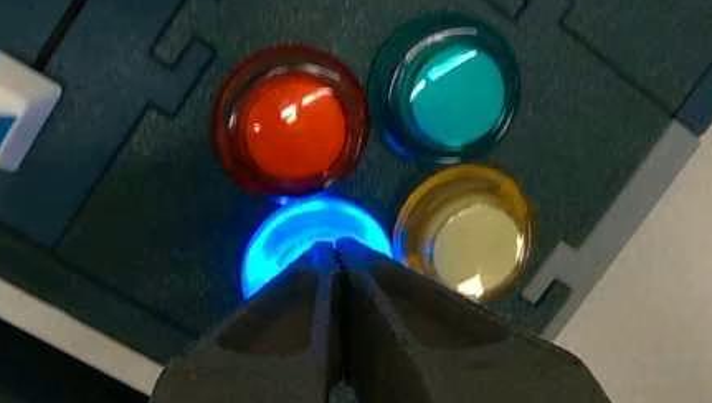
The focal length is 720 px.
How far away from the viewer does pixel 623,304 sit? The distance between the lens and pixel 623,304 is 28.7 cm.
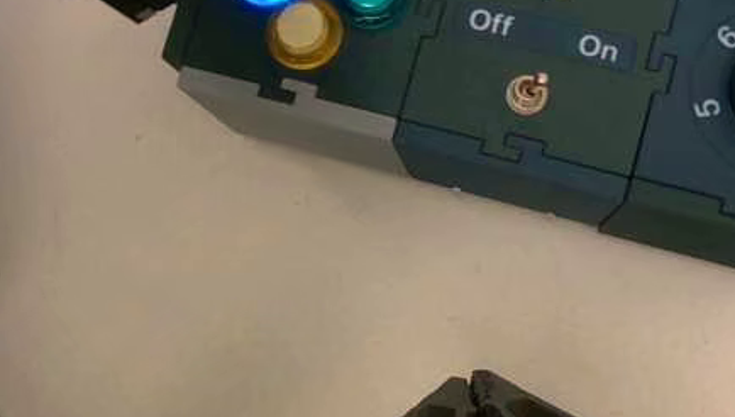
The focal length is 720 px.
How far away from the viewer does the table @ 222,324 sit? The distance between the lens and the table @ 222,324 is 39.5 cm.
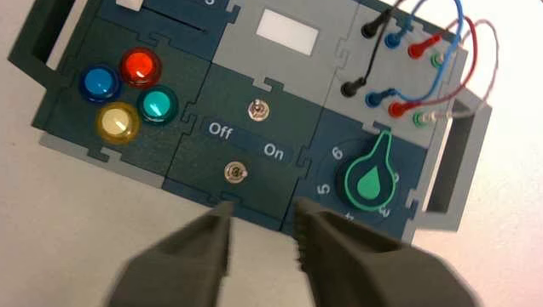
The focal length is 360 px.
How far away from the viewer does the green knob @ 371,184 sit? The distance between the lens and the green knob @ 371,184 is 28.7 cm.
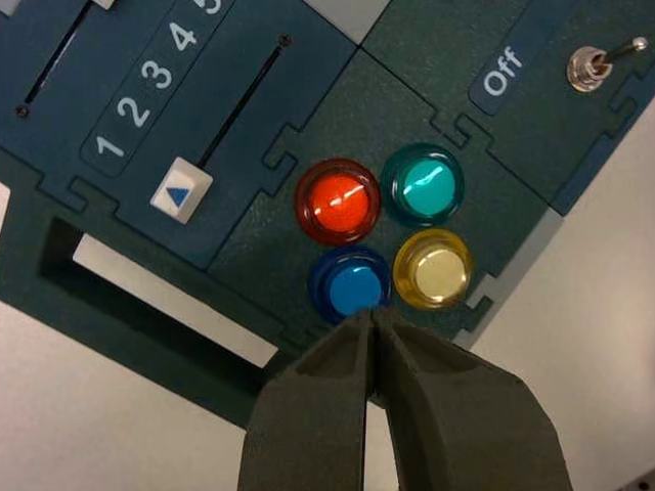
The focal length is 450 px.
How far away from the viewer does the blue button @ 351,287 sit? The distance between the lens and the blue button @ 351,287 is 16.5 cm.
